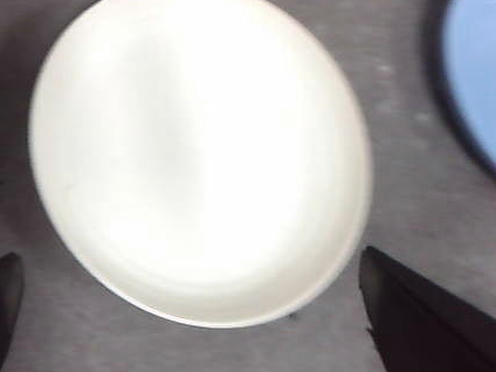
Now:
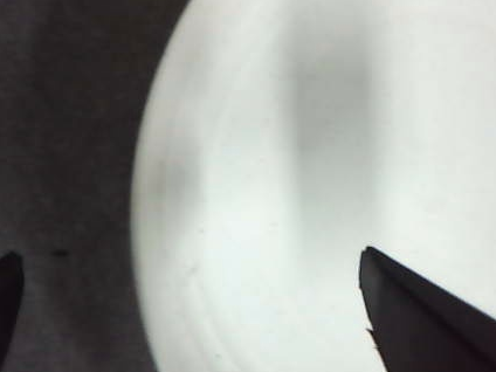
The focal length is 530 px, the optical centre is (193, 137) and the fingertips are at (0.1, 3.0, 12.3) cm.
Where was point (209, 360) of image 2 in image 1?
[84, 230]
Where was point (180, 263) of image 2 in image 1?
[62, 179]
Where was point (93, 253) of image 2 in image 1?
[15, 181]
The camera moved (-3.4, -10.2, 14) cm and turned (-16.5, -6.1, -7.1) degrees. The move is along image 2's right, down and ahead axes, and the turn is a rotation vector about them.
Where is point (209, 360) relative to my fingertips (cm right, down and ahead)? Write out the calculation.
Match in image 1: (84, 230)
Lens distortion: small
With the camera's turn undone = (84, 230) rotated by (16.5, 6.1, 7.1) degrees = (141, 66)
Shift in y = 66 - 360 = -294 px
Pixels from centre = 66 - 137 = -71 px
Depth = (focal length * move down - pixels from centre * move ahead) / shift = (530 * (-10.2) - (-71) * 14) / (-294) = (-5406 - (-994)) / (-294) = -4412 / (-294) = 15.0 cm
Right of the camera = (x - centre x) * depth / focal length = (209 - 193) * 15.0 / 530 = 0.5 cm
Down from the camera = (y - centre y) * depth / focal length = (360 - 137) * 15.0 / 530 = 6.3 cm
Offset = (right, down, depth) - fingertips = (0.5, 6.3, 15.0) - (0.1, 3.0, 12.3) = (0.4, 3.3, 2.7) cm
If I closed now, would that point be between the fingertips? no
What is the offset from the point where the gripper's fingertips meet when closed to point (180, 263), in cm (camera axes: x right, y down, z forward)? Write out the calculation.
Match in image 1: (62, 179)
Lens distortion: small
With the camera's turn undone = (62, 179) rotated by (16.5, 6.1, 7.1) degrees = (124, 12)
Shift in y = 12 - 263 = -251 px
Pixels from centre = 12 - 137 = -125 px
Depth = (focal length * move down - pixels from centre * move ahead) / shift = (530 * (-10.2) - (-125) * 14) / (-251) = (-5406 - (-1750)) / (-251) = -3656 / (-251) = 14.6 cm
Right of the camera = (x - centre x) * depth / focal length = (180 - 193) * 14.6 / 530 = -0.4 cm
Down from the camera = (y - centre y) * depth / focal length = (263 - 137) * 14.6 / 530 = 3.5 cm
Offset = (right, down, depth) - fingertips = (-0.4, 3.5, 14.6) - (0.1, 3.0, 12.3) = (-0.5, 0.5, 2.3) cm
If I closed now, would that point be between the fingertips? no
